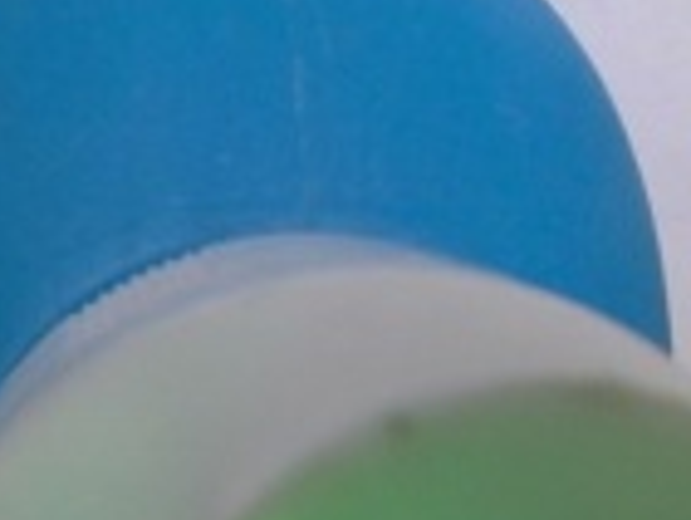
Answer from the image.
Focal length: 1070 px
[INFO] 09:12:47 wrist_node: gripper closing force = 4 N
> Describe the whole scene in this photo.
This is a blurry close-up of smooth, curved surfaces. A large blue rounded shape fills the upper part, with a pale whitish curved band in front of it and a green rounded area at the bottom right. A plain, light background shows at the upper right.
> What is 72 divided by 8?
It's nine.
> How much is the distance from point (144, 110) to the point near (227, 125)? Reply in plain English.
approx 0.006m
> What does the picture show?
It shows a blurry close-up of a blue rounded object behind a pale curved rim and a green rounded area.
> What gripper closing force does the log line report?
The log reports a closing force of 4 N.
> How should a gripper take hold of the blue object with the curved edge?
Close on it slowly and gently, since its smooth, rounded surface could slip.
